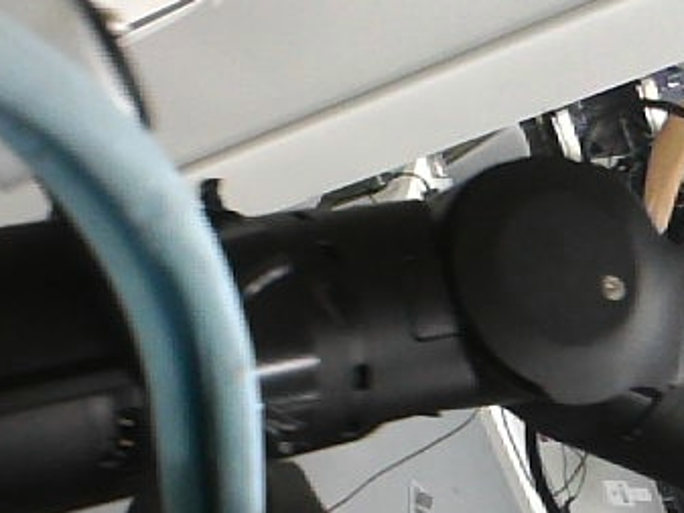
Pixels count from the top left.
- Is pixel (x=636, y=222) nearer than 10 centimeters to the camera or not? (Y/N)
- N.
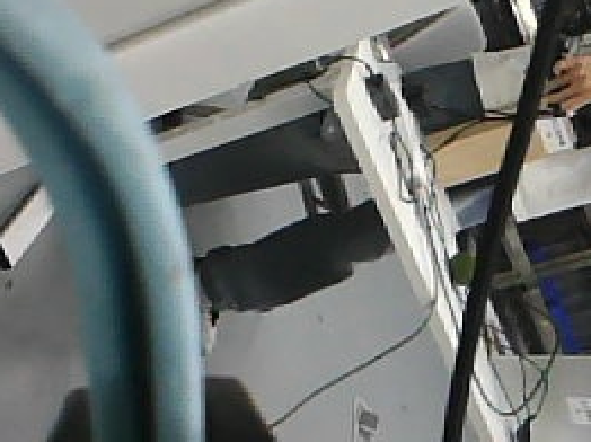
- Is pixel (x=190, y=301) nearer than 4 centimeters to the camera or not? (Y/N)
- N.
